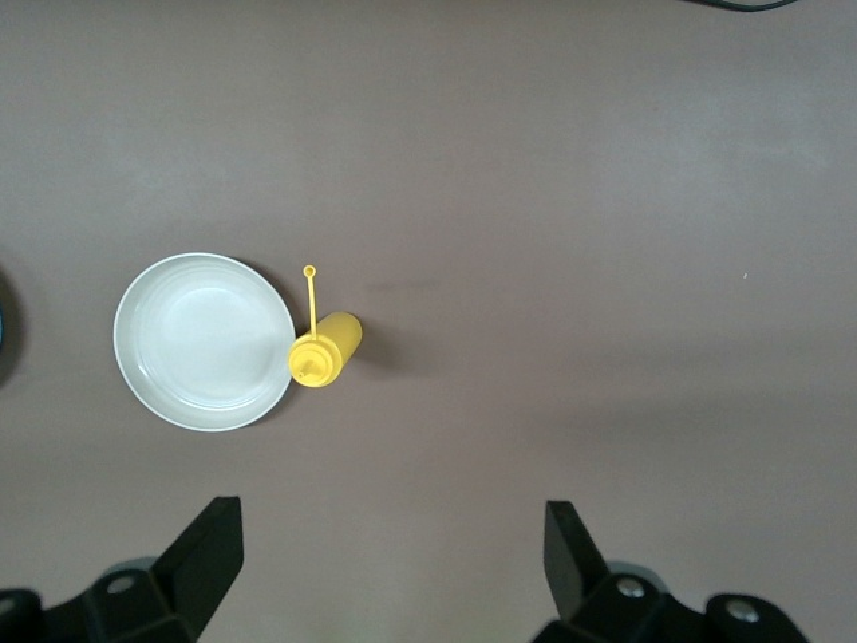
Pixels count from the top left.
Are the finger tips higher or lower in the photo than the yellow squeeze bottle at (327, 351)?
Lower.

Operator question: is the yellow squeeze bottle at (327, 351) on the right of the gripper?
No.

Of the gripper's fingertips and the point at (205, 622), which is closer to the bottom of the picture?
The point at (205, 622).

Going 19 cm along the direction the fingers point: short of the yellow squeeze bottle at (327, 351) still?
Yes.

